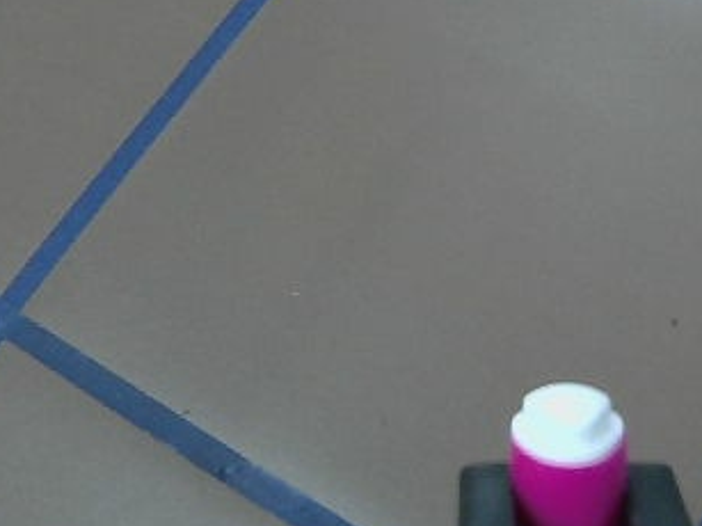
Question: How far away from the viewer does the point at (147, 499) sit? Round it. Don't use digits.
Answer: thirty-six centimetres

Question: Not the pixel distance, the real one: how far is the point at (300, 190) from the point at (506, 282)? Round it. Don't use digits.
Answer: eight centimetres

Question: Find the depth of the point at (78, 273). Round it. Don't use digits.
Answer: thirty-nine centimetres

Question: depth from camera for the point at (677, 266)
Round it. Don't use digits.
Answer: thirty-five centimetres

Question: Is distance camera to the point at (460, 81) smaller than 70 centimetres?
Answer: yes

